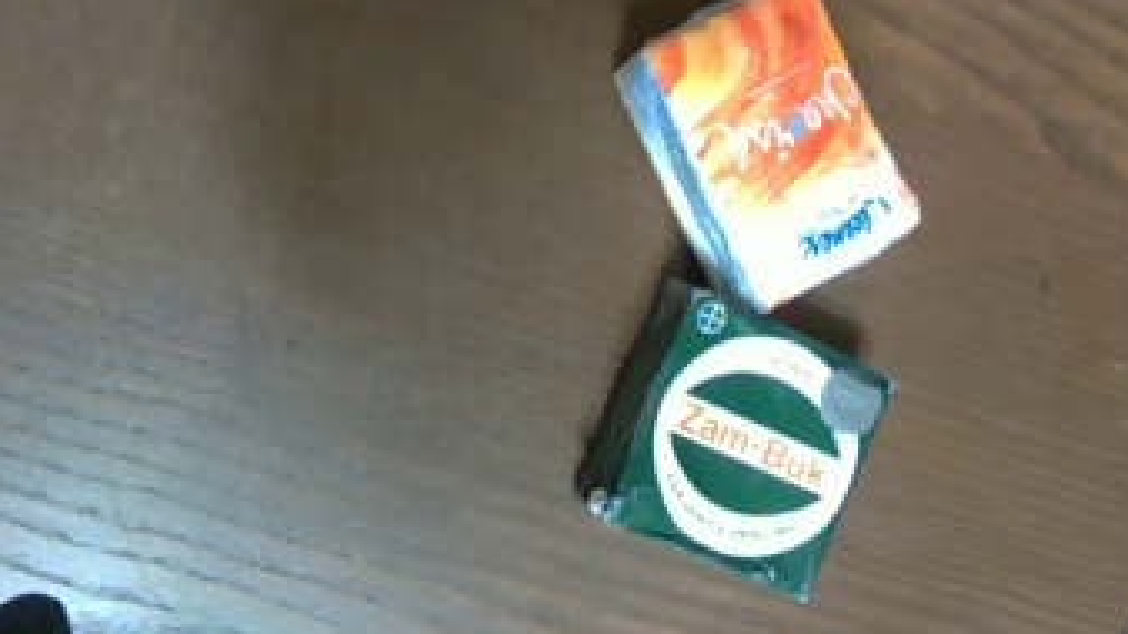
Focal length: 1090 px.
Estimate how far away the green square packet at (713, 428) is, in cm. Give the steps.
Real span: about 6.5 cm
Endpoints: (615, 388), (852, 486)
Apparent span = sqrt((852 - 615)^2 + (486 - 388)^2) = 256 px
Distance from the camera = focal length * real span / apparent span = 1090 * 6.5 / 256 = 27.7 cm
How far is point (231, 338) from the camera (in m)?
0.258
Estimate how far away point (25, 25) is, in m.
0.245
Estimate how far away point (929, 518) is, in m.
0.314
